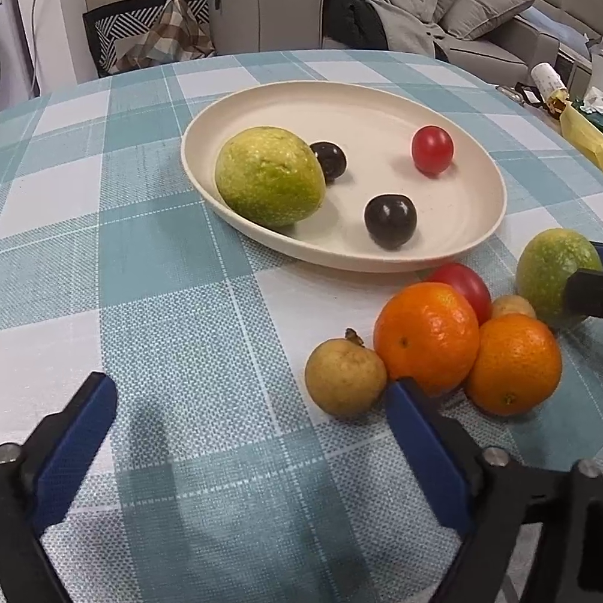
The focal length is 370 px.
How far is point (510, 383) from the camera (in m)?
0.10
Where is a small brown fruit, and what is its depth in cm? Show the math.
Pixel: (344, 374)
Edges: (315, 404), (371, 350)
Span in the image = √((371 - 315)² + (404 - 350)²) = 78 px
True span ≈ 2.5 cm
Distance = focal length × true span / span in the image = 370 × 2.5 / 78 = 11.9 cm
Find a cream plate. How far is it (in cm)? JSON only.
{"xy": [461, 206], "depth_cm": 19.8}
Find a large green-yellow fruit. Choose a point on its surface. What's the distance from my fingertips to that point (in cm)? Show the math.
Where the fingertips would meet: at (249, 370), depth ≈ 13.1 cm
Large green-yellow fruit: at (267, 174), depth ≈ 15.2 cm
Ahead = object depth - fingertip depth = 15.2 - 13.1 = 2.1 cm
Right of the fingertips ≈ 0.8 cm
Down from the fingertips ≈ -7.7 cm
Distance = √(ahead² + right² + down²) = √(2.1² + 0.8² + (-7.7)²) = 8.0 cm
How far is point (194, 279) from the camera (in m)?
0.17
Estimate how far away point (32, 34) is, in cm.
77.5
